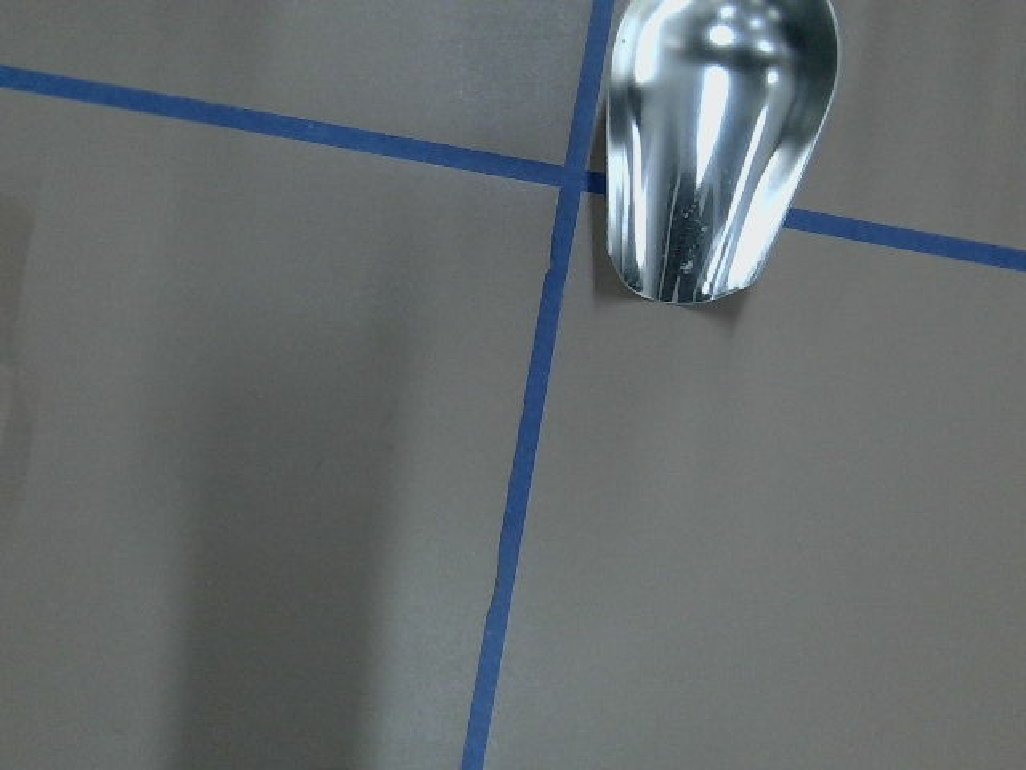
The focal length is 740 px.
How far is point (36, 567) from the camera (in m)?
0.33
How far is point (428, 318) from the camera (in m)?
0.34
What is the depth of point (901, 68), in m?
0.35
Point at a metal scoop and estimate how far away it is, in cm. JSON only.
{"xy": [715, 145], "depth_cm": 31.5}
